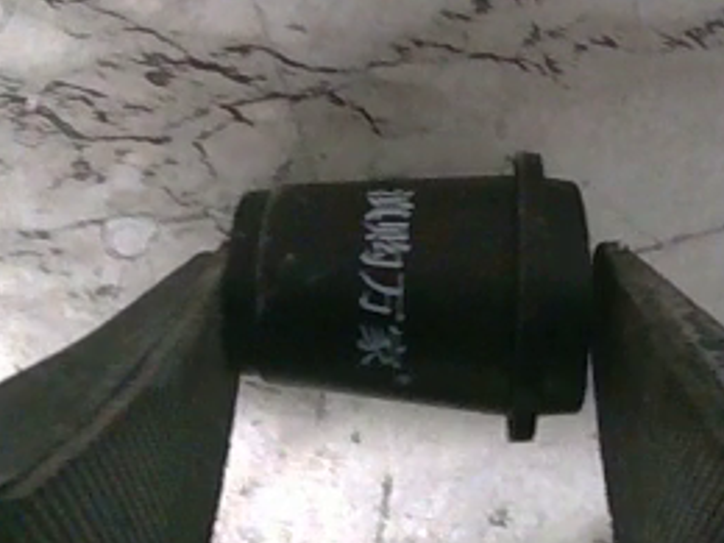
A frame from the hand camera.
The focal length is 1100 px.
how about point [391, 483], is it farther than 10 inches from the camera
Write 1 for yes and 0 for no.

0

What depth would a depth sensor at the camera report for point [76, 430]? Round it.

4 inches.

depth of point [424, 363]
Round it.

5 inches.

